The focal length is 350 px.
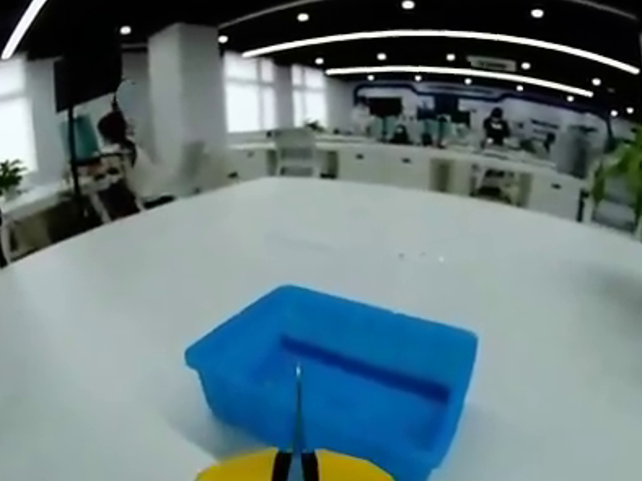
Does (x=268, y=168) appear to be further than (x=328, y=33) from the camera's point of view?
No

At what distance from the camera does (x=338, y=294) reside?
38.8 centimetres

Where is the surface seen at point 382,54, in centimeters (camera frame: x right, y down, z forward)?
(104.5, -308.3, 505.1)

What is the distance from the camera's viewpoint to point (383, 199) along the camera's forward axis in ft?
2.837

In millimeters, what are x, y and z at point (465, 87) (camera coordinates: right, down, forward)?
(2286, -2465, 4742)

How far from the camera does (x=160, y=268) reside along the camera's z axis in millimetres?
462

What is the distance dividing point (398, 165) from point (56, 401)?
2.649 metres

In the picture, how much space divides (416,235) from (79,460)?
22.29 inches

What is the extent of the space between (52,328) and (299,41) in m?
5.465

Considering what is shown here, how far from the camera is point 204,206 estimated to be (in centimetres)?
83.1

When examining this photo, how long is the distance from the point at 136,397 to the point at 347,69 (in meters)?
5.959

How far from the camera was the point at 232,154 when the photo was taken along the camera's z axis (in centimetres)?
337.1

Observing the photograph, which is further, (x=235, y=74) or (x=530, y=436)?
(x=235, y=74)

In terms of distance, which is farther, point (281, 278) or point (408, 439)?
point (281, 278)

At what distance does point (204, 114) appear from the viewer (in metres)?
4.098

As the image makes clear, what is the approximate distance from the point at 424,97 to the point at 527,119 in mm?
1678

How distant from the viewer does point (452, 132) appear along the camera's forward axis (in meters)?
4.819

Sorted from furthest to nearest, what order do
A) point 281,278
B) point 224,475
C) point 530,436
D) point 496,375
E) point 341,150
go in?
point 341,150 > point 281,278 > point 496,375 > point 530,436 > point 224,475

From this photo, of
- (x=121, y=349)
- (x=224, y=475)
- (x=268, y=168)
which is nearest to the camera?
(x=224, y=475)

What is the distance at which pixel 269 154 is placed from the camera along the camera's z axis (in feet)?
10.357

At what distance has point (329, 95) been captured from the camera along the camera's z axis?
18.111 feet

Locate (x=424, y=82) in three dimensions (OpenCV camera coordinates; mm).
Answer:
(1675, -2562, 4960)

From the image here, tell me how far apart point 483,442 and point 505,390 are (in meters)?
0.062
